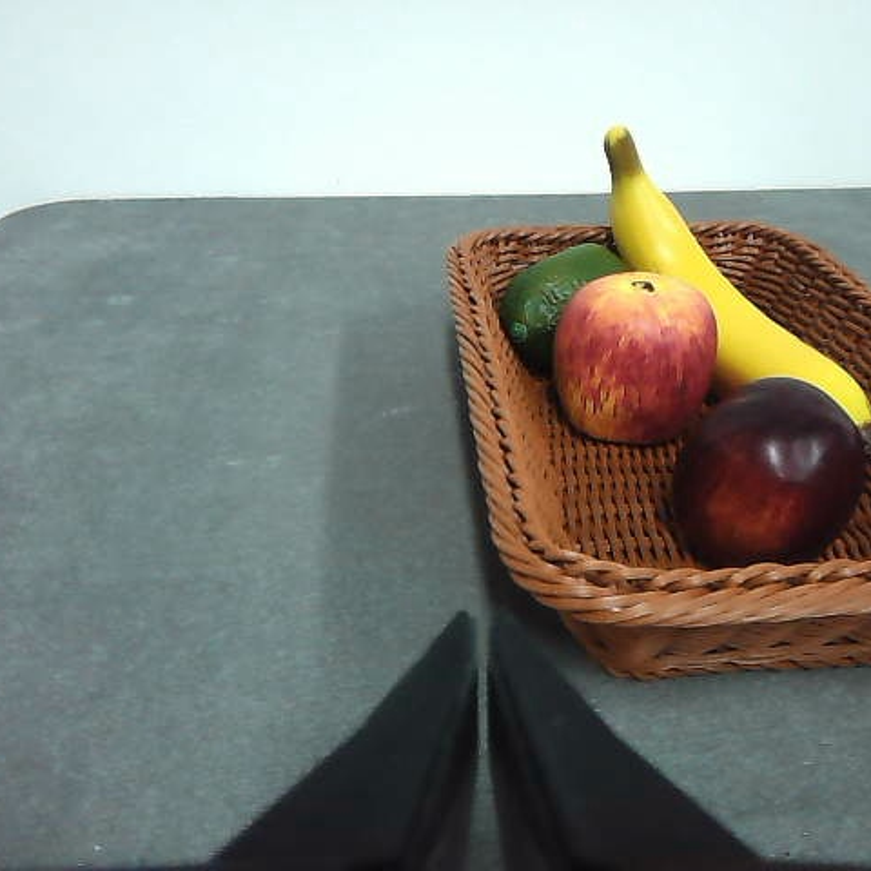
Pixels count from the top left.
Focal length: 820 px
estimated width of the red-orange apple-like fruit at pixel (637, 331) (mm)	66
